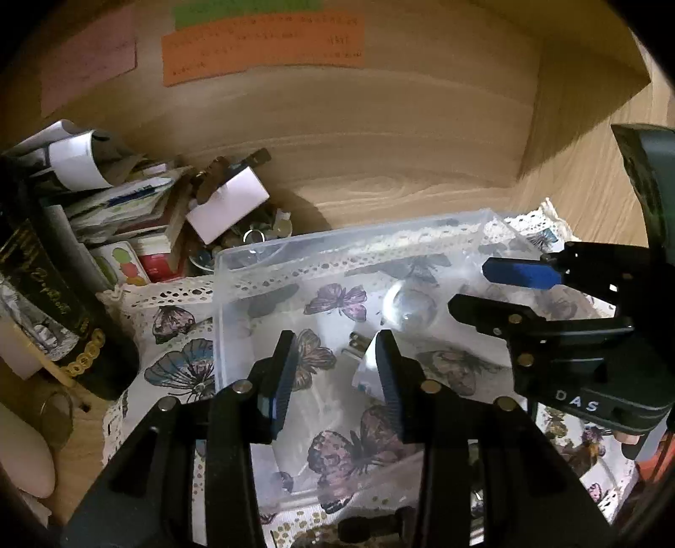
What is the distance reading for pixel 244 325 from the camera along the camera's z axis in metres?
0.21

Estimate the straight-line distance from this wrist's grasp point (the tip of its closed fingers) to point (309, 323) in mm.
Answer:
90

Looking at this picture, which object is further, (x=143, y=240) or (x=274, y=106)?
(x=274, y=106)

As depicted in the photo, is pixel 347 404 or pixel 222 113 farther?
pixel 222 113

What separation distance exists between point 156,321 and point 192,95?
21.9 cm

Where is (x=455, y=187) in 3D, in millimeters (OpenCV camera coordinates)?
(181, -131, 355)

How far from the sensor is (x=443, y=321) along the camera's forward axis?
21.8cm

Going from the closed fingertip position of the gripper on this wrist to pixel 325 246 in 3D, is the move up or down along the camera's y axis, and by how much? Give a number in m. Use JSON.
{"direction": "up", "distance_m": 0.055}

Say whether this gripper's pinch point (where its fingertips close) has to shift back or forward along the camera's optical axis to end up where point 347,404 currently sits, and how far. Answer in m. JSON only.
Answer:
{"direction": "forward", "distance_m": 0.033}

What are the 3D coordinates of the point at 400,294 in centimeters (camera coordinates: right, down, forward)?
(5.8, 2.0, 23.5)

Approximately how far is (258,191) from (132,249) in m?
0.12

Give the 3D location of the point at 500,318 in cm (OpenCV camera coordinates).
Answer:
(8.1, 2.3, 11.0)

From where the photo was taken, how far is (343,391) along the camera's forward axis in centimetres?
17.1

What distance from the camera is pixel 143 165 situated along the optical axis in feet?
0.60

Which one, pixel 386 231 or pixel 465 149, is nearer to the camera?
pixel 386 231

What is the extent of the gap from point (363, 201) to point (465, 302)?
227 millimetres

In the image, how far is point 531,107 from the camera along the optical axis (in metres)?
0.28

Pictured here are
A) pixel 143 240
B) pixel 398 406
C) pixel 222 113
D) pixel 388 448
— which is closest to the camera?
pixel 398 406

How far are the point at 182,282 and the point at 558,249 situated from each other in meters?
0.50

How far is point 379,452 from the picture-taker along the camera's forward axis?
0.14m

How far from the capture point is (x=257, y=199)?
0.687 ft

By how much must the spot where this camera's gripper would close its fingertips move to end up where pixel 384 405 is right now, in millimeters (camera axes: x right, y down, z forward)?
(33, 59, 32)

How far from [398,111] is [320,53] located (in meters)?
0.12

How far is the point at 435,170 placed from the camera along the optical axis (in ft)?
1.07

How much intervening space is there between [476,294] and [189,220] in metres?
0.29

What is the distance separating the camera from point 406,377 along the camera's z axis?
86 millimetres

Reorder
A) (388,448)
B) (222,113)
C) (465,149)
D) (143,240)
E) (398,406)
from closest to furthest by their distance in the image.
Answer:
(398,406)
(388,448)
(143,240)
(222,113)
(465,149)
